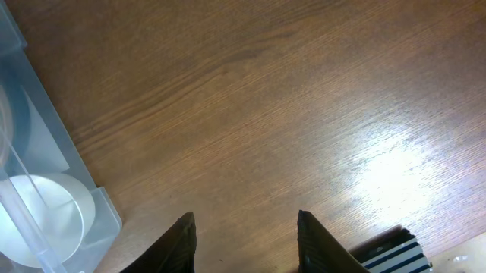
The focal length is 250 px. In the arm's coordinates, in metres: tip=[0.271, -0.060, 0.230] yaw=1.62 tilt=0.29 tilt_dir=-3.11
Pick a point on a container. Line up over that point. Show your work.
Container: pixel (61, 222)
Going straight down, the gripper lands at: (241, 137)
Gap right in the image ≈ -0.228 m
Gap up in the image ≈ -0.105 m
Image right, in the arm's axes = (cos(yaw), sin(yaw)) = (cos(1.62), sin(1.62)) = (-0.049, 0.999)
Image up, in the arm's axes = (-sin(yaw), cos(yaw)) = (-0.999, -0.049)
Move = gap right × image right + gap up × image up = -0.228 × (-0.049, 0.999) + (-0.105) × (-0.999, -0.049) = (0.116, -0.223) m
Target = tip + move = (0.271, -0.060) + (0.116, -0.223) = (0.387, -0.283) m
Distance to move = √(0.116² + (-0.223)²) = 0.251 m
Lined up before moving (within 0.02 m)? 0.251 ≥ 0.02, so no
